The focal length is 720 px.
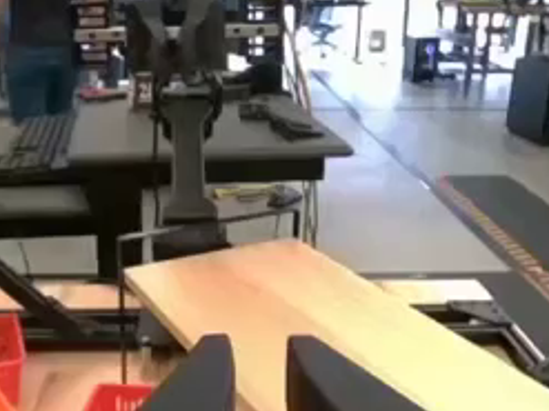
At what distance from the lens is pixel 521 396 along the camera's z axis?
1.599ft

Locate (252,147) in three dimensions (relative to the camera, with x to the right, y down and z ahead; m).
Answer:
(-0.039, -0.093, 1.186)

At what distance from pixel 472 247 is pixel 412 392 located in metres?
3.016

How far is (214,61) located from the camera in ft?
2.003

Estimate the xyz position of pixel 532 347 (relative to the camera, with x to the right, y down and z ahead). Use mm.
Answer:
(298, 167, 864)

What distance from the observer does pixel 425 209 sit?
3877 millimetres

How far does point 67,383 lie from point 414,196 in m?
3.471

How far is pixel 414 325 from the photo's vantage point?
1.902ft

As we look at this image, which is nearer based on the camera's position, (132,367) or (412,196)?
(132,367)

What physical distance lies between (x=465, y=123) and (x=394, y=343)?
515.8 cm

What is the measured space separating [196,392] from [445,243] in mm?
3459

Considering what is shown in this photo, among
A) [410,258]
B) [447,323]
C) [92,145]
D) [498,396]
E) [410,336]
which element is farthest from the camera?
[410,258]

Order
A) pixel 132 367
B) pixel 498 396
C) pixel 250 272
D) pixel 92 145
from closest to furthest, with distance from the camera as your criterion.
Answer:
pixel 498 396 < pixel 250 272 < pixel 132 367 < pixel 92 145

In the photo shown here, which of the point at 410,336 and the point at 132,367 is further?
the point at 132,367

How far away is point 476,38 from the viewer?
18.987 feet

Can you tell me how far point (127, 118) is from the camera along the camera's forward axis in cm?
133.9

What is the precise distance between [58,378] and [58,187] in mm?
489

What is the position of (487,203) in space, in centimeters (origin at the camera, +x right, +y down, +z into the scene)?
(113.0, -0.7, 398.1)

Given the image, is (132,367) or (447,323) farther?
(447,323)

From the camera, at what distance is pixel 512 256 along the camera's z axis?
3298mm

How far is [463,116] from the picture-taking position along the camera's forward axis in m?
5.593

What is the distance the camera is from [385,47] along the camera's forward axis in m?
5.735

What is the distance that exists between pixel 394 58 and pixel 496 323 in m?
5.071
